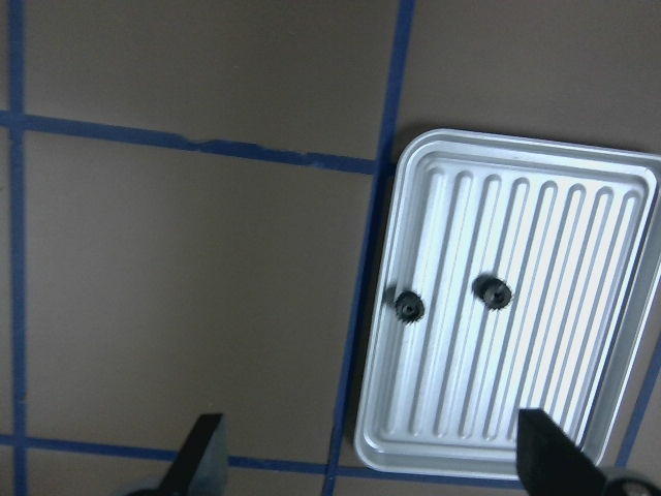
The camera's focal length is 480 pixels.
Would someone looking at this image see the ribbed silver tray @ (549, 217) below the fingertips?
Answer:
No
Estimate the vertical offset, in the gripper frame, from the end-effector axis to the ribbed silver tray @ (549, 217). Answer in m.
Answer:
0.059 m up
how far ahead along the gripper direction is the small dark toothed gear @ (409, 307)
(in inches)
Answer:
Approximately 7.0 in
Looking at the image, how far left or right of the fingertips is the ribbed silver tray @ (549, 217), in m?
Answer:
0.136 m right
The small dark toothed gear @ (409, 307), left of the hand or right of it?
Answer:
Right
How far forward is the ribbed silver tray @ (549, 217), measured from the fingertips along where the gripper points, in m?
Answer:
Approximately 0.177 m
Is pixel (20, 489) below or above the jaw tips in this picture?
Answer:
Below
